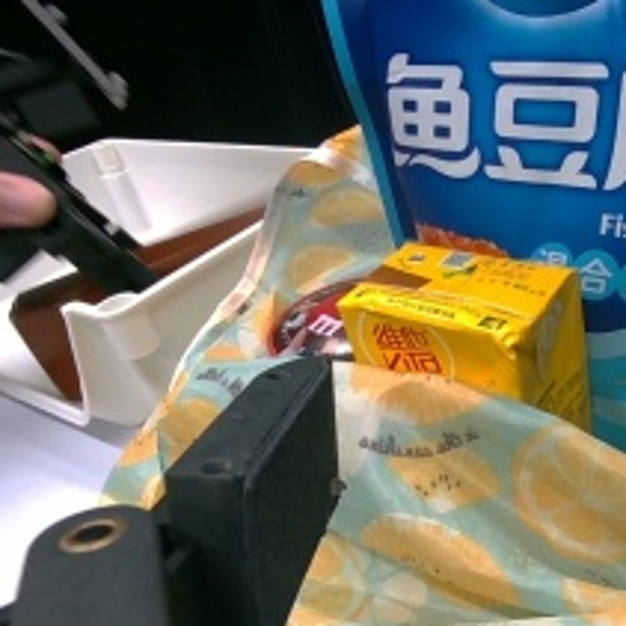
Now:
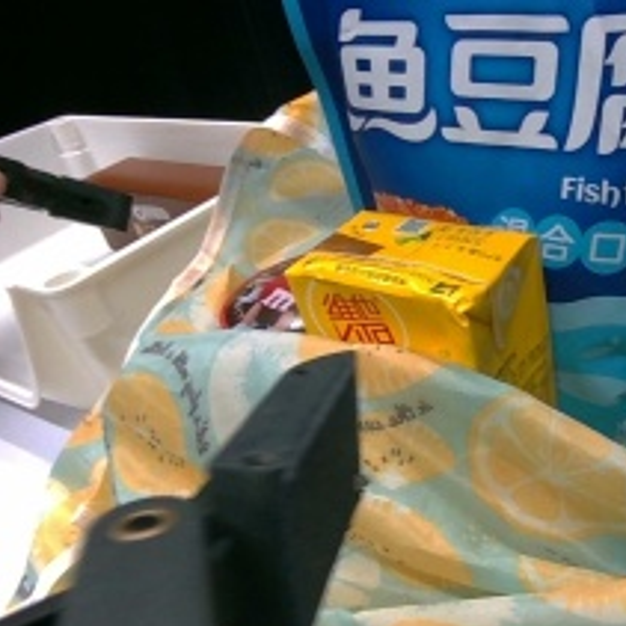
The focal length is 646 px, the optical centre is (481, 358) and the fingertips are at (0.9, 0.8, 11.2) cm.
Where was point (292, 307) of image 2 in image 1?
[337, 333]
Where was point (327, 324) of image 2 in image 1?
[376, 354]
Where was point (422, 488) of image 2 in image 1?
[470, 512]
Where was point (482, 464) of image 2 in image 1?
[525, 489]
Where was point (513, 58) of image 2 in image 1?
[555, 102]
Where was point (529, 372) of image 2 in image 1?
[567, 399]
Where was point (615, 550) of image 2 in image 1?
out of view
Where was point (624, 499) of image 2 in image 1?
out of view
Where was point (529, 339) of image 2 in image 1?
[568, 368]
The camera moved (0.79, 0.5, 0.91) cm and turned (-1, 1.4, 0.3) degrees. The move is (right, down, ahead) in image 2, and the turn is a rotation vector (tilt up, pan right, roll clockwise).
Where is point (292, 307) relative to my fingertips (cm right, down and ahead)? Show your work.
Same point in image 1: (337, 333)
Lens distortion: small
Corrected for the turn = (337, 333) rotated by (1, -1.4, -0.3) degrees = (320, 322)
Disparity in x = 320 − 292 = 28 px
Pixels from centre = 320 − 481 = -161 px
Depth = (focal length × move right − pixels from centre × move ahead) / disparity = (646 × 0.79 − (-161) × 0.91) / 28 = (510.34 − (-146.51)) / 28 = 656.85 / 28 = 23.5 cm
Right of the camera = (x − centre x) × depth / focal length = (292 − 481) × 23.5 / 646 = -6.9 cm
Down from the camera = (y − centre y) × depth / focal length = (307 − 358) × 23.5 / 646 = -1.9 cm
From the fingertips = (right, down, depth) − fingertips = (-6.9, -1.9, 23.5) − (0.9, 0.8, 11.2) = (-7.8, -2.7, 12.3) cm
Between the fingers? no
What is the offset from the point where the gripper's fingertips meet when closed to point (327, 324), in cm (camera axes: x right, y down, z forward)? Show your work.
Same point in image 1: (376, 354)
Lens distortion: small
Corrected for the turn = (376, 354) rotated by (1, -1.4, -0.3) degrees = (360, 343)
Disparity in x = 360 − 327 = 33 px
Pixels from centre = 360 − 481 = -121 px
Depth = (focal length × move right − pixels from centre × move ahead) / disparity = (646 × 0.79 − (-121) × 0.91) / 33 = (510.34 − (-110.11)) / 33 = 620.45 / 33 = 18.8 cm
Right of the camera = (x − centre x) × depth / focal length = (327 − 481) × 18.8 / 646 = -4.5 cm
Down from the camera = (y − centre y) × depth / focal length = (324 − 358) × 18.8 / 646 = -1.0 cm
From the fingertips = (right, down, depth) − fingertips = (-4.5, -1.0, 18.8) − (0.9, 0.8, 11.2) = (-5.4, -1.8, 7.6) cm
Between the fingers? no
